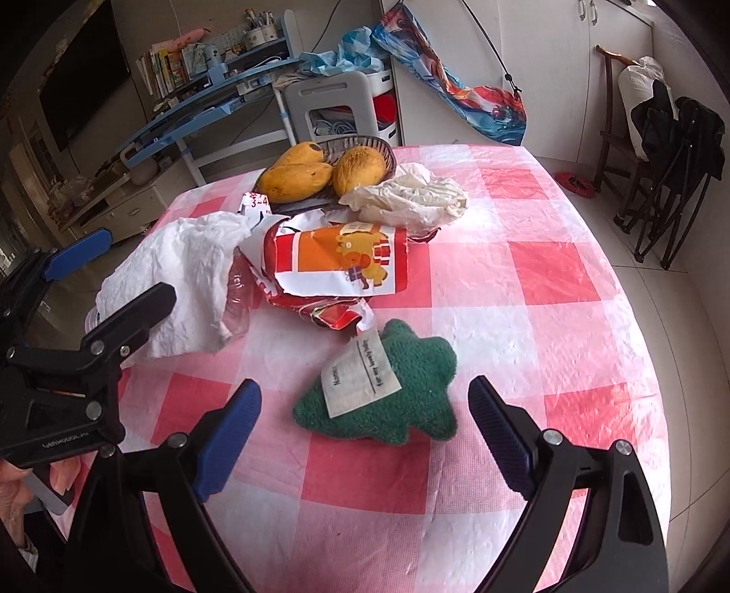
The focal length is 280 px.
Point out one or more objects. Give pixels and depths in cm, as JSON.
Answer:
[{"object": "pink-checked tabletop", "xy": [546, 274], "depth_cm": 14.8}, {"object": "green tree-shaped sponge", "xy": [411, 393], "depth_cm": 10.2}, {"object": "torn red-and-orange wrapper", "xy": [337, 264], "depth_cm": 14.9}, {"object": "crumpled white bag", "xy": [183, 283], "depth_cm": 11.4}]

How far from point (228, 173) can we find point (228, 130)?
270mm

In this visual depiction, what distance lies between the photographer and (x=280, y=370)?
0.479 feet

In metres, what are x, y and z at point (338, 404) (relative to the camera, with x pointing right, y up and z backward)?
(-0.010, -0.039, -0.105)

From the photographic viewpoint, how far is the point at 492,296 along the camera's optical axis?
0.15 meters

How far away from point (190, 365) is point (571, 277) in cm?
25.4

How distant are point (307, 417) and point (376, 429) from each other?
30 millimetres

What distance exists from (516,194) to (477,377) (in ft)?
0.59

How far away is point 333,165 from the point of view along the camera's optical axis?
0.26 meters

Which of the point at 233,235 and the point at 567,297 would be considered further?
the point at 567,297

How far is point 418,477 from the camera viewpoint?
0.10 meters

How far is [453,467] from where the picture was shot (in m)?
0.10

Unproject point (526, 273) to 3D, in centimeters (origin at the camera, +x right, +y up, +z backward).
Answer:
(10.0, 2.0, -15.2)

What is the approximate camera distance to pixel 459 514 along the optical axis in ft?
0.29

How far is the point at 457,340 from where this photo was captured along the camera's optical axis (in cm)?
13.7

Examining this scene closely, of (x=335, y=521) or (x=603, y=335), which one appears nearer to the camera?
(x=335, y=521)

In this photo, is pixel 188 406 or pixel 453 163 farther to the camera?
pixel 453 163

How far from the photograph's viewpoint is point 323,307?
0.474 feet
